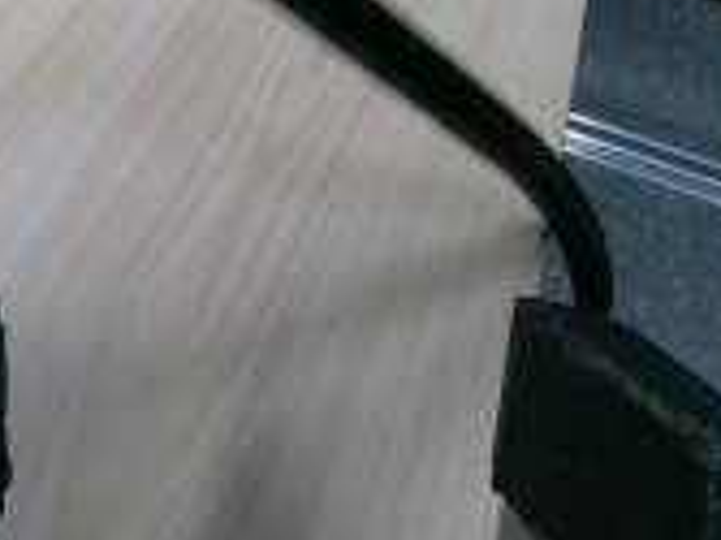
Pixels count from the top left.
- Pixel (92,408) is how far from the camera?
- 168 millimetres.
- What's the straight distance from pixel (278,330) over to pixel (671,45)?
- 1526 millimetres.
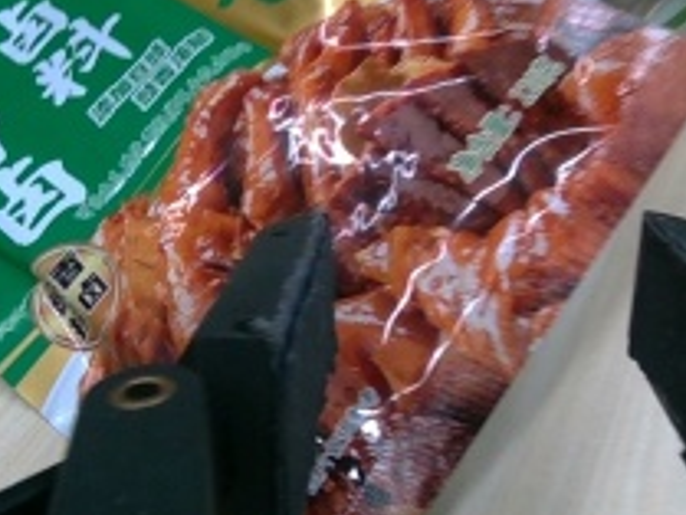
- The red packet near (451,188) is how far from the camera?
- 161 millimetres.
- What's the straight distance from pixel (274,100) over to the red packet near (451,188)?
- 50 millimetres.
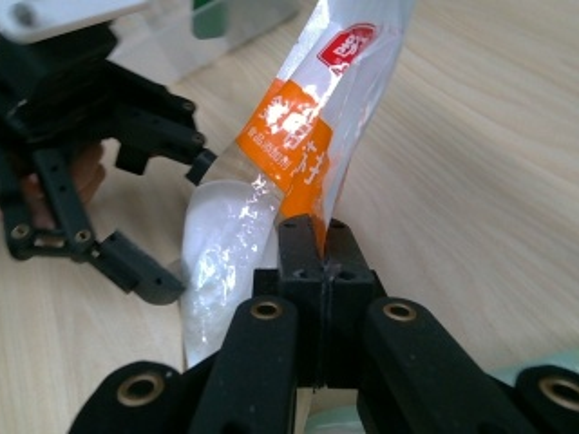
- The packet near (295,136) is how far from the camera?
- 131 millimetres.
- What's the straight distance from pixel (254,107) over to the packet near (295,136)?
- 185 millimetres.
